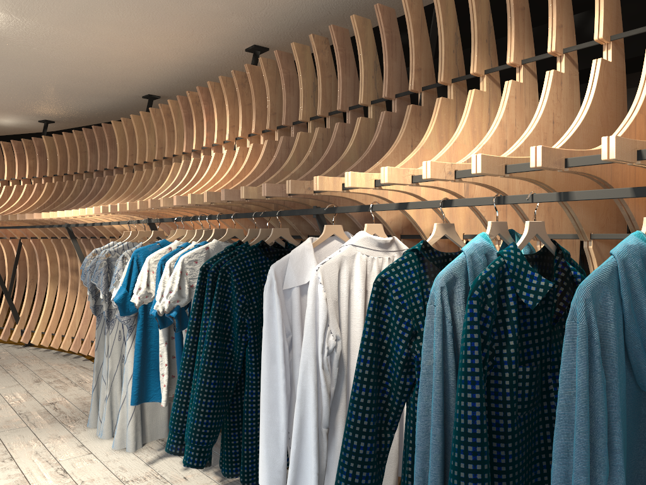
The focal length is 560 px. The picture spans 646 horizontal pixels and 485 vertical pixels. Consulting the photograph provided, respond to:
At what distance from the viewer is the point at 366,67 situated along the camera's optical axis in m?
3.06

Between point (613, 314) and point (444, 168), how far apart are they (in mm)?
705

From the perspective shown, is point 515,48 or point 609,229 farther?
point 515,48

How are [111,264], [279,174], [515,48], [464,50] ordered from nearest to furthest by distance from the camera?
[515,48]
[279,174]
[111,264]
[464,50]

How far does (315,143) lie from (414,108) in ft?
2.43

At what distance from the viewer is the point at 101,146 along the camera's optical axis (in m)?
6.04

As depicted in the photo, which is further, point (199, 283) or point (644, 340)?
point (199, 283)

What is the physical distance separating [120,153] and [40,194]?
5.39 ft

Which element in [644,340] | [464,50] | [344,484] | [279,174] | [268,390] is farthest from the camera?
[464,50]

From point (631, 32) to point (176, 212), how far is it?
9.57 ft

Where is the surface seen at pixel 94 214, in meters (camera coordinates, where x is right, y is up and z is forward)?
(-1.82, 0.15, 4.45)

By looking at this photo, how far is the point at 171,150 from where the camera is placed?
5075 millimetres

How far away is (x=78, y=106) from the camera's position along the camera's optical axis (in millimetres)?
6253

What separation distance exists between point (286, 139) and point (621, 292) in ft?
8.67

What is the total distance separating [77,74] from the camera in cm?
503

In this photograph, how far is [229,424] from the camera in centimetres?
253

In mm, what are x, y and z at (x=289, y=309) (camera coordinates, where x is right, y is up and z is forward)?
(-128, -295, 2164)

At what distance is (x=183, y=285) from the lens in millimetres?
2709

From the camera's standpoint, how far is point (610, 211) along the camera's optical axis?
2.09 meters

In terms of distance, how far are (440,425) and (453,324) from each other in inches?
10.5

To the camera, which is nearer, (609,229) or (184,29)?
(609,229)

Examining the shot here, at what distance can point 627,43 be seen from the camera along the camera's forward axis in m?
3.77

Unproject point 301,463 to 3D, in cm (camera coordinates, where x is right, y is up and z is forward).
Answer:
(-7, -78, 190)
